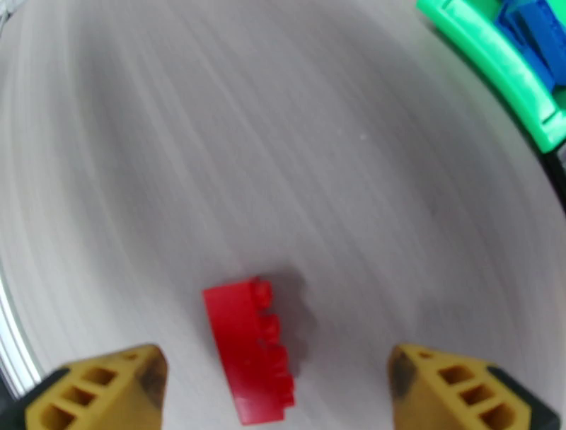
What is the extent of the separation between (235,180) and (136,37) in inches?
5.27

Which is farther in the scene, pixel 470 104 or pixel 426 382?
pixel 470 104

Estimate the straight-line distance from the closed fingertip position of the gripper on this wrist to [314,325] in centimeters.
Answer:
4.9

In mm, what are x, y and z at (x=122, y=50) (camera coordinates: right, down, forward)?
(-110, -116, 156)

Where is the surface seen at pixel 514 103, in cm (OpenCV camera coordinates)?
(13.4, -6.5, 11.4)

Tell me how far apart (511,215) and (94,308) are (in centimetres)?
25.7

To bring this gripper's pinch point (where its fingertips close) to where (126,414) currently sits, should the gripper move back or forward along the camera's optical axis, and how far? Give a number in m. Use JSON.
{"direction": "back", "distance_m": 0.032}

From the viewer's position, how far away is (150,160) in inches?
5.79

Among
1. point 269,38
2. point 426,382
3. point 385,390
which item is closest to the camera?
point 426,382

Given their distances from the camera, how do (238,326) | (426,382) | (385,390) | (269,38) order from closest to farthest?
(426,382), (238,326), (385,390), (269,38)

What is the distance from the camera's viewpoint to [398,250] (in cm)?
13.8

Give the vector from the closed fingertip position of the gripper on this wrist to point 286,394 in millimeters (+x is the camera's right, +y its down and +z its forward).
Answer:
(0, 25, 17)

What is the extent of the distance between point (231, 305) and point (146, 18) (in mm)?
202

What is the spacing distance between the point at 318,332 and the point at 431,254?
7.0 centimetres

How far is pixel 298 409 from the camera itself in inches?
5.19

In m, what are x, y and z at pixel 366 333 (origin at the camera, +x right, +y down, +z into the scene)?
(0.043, 0.057, 0.135)

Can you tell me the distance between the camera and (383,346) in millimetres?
134

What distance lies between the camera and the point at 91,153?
0.489ft

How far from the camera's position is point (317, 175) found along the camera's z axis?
143 millimetres

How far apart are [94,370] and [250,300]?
0.213 ft

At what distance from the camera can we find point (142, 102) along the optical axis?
151 mm

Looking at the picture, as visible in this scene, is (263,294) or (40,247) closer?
(263,294)

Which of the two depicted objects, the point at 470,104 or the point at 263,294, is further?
the point at 470,104

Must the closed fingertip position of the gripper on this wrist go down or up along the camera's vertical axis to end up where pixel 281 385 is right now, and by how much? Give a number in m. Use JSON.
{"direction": "down", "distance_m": 0.020}

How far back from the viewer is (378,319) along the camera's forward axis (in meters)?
0.135

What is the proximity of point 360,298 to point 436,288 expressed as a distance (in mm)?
43

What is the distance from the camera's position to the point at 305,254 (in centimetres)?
14.0
